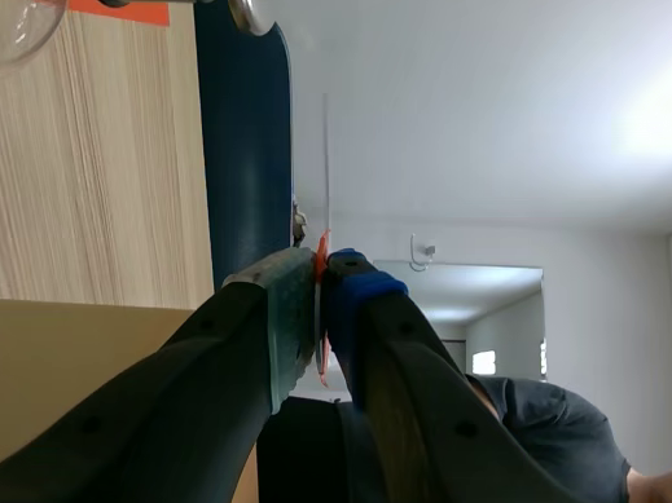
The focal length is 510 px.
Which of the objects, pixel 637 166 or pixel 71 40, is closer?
pixel 71 40

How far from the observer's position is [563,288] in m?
2.580

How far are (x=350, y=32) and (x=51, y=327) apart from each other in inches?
51.64

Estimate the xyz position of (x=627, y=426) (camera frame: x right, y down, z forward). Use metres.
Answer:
(1.442, 0.867, 2.386)

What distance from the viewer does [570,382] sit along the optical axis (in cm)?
246.7

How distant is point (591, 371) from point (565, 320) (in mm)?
285

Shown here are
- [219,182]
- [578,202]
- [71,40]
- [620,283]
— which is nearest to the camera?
[71,40]

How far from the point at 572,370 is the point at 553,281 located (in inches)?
18.35

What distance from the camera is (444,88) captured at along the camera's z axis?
157.2 cm

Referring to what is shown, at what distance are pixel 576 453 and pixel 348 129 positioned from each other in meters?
1.312

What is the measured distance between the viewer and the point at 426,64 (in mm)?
1459

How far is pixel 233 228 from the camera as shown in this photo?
595 mm

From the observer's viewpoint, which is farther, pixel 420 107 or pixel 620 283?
pixel 620 283

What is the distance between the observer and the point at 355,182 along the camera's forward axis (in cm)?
228.4

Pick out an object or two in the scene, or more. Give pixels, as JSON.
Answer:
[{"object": "paddle", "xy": [325, 175]}]

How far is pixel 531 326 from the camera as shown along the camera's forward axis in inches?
104.97

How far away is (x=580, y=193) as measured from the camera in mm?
2196

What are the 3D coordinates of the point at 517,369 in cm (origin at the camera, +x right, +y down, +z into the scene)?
(101.8, 66.2, 277.0)
